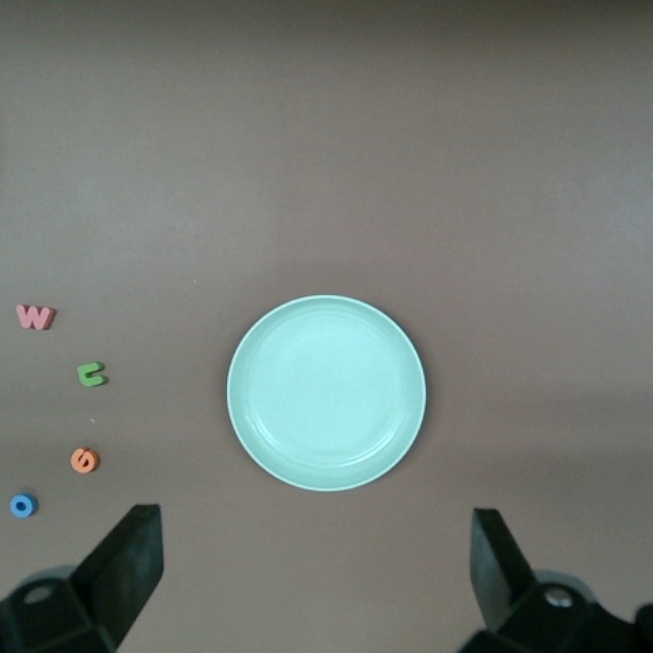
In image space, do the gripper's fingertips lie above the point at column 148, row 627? yes
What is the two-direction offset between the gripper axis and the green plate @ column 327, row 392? left: 0.015 m, then down: 0.050 m
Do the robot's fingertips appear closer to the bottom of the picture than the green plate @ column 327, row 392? yes
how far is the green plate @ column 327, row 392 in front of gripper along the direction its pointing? 0.377 m
